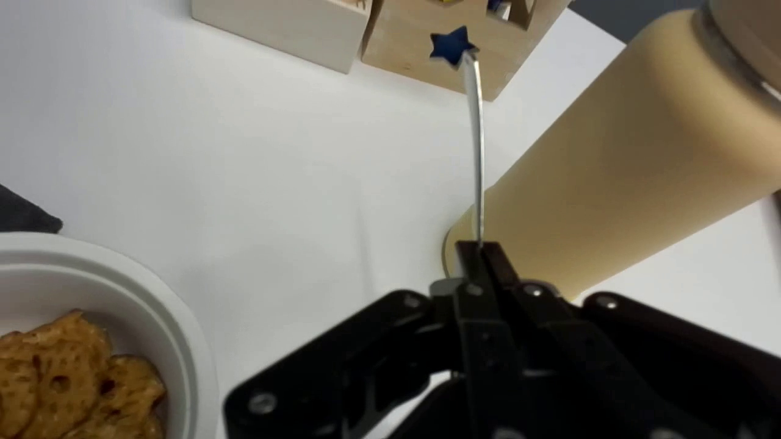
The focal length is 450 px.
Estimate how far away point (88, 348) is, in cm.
18.2
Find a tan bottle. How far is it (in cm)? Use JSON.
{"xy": [598, 164], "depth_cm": 20.9}
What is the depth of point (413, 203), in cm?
34.7
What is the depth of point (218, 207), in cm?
28.9
